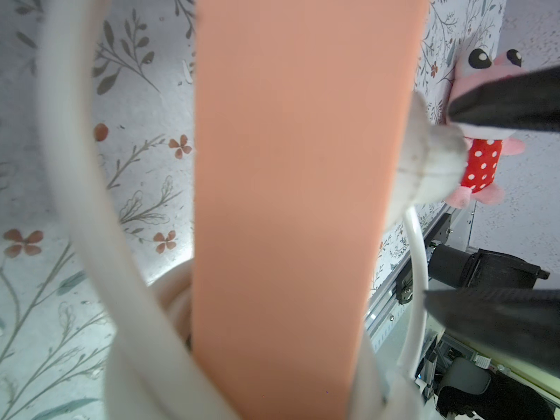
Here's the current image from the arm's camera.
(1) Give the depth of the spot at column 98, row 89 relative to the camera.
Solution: 9.7 centimetres
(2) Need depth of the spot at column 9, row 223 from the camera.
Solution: 9.0 centimetres
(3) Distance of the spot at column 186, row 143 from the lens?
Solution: 12.6 centimetres
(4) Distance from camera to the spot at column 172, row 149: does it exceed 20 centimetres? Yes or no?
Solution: no
